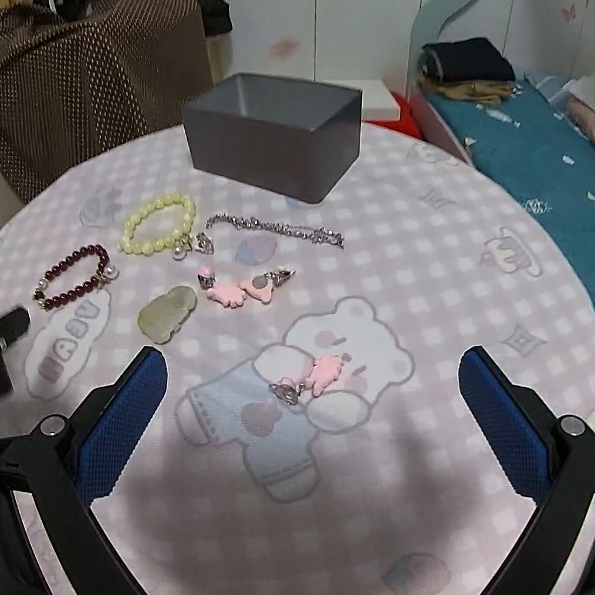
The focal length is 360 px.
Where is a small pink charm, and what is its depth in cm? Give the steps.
Position in the image: (328, 368)
Edge pixels: (307, 389), (339, 356)
Size in the image = sqrt((339 - 307)^2 + (389 - 356)^2) = 46 px
Real size ≈ 2.5 cm
Depth = focal length * real size / size in the image = 360 * 2.5 / 46 = 19.6 cm
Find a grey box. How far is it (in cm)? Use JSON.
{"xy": [269, 132], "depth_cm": 26.5}
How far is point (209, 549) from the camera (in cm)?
12.3
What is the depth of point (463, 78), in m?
1.053
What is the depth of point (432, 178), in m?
0.318
